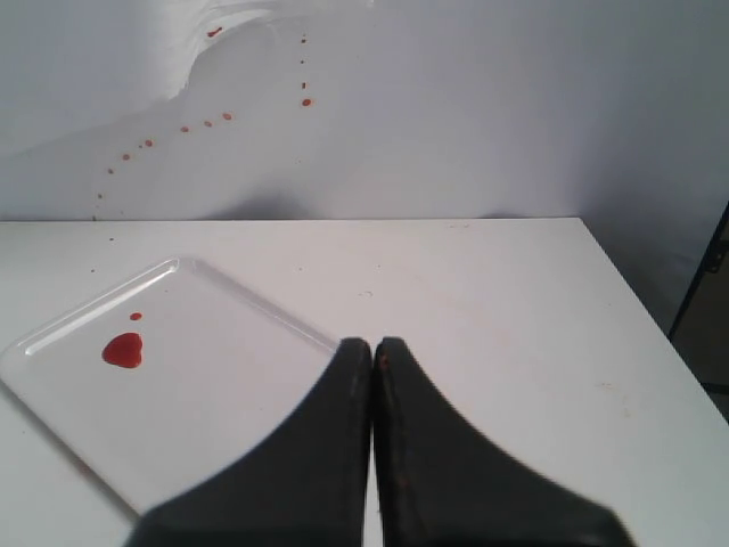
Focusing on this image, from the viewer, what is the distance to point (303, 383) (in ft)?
1.584

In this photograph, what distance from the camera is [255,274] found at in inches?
23.93

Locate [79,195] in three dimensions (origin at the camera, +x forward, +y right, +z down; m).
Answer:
(0.655, -0.330, -0.065)

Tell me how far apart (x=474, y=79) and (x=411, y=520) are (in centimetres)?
59.5

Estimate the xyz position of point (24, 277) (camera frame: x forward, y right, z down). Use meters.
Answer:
(0.583, -0.350, 0.027)

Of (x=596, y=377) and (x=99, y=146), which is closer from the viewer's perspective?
(x=596, y=377)

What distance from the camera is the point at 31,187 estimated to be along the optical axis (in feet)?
2.110

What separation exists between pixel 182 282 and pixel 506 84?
1.316 feet

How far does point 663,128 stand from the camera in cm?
64.2

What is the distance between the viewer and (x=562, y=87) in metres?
0.610

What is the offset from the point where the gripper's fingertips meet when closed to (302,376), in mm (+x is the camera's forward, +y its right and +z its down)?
(369, -56, 75)

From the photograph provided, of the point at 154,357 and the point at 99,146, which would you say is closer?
the point at 154,357

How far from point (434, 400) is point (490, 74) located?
562 mm

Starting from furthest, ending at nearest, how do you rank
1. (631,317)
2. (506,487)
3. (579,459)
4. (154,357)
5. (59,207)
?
(59,207)
(631,317)
(154,357)
(579,459)
(506,487)

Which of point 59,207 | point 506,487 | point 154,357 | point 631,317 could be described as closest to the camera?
point 506,487

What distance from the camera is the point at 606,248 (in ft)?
2.470

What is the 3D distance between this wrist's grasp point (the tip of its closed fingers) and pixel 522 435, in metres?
0.374

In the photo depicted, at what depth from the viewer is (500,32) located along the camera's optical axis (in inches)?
22.35

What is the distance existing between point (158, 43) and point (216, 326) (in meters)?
0.253

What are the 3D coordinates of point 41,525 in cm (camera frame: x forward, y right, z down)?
(37.2, -21.3, 18.1)

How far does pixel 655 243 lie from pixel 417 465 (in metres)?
0.762

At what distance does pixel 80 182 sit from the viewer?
646 mm

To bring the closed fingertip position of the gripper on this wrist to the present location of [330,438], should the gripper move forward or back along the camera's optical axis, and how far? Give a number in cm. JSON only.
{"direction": "back", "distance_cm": 4.3}

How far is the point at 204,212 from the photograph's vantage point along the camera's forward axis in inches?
27.02

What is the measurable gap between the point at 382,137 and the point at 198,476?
39.7cm

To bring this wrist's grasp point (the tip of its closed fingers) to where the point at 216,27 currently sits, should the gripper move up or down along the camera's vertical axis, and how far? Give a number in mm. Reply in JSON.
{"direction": "up", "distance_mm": 235}
